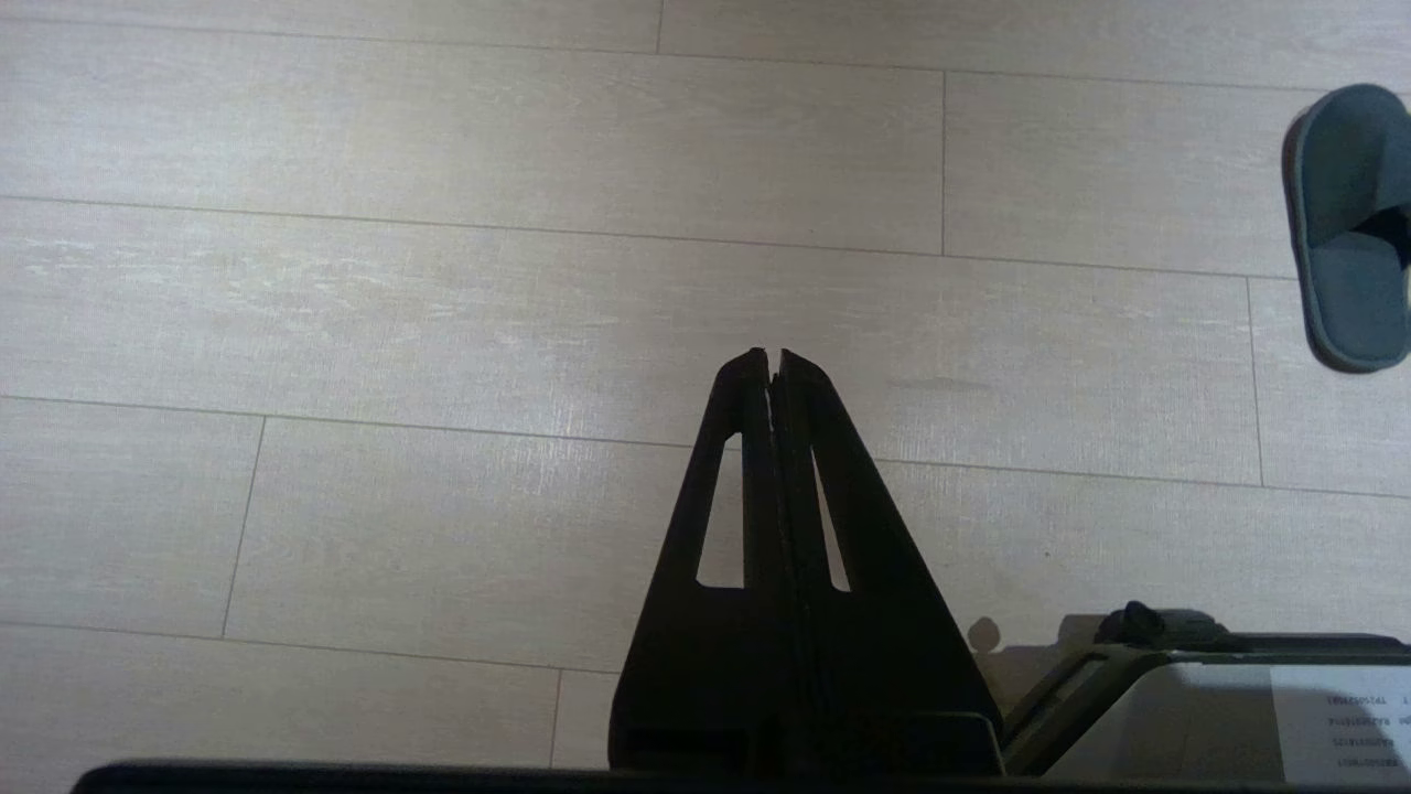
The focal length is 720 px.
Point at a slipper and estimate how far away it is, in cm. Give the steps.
Location: (1349, 158)
Opposite edges: (1348, 87), (1348, 371)
Size in the image = 371 - 87 = 284 px
True size ≈ 26.7 cm
Distance = focal length × true size / size in the image = 720 × 26.7 / 284 = 67.7 cm
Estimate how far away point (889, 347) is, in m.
0.657
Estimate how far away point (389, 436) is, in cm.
64.9
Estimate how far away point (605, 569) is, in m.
0.622
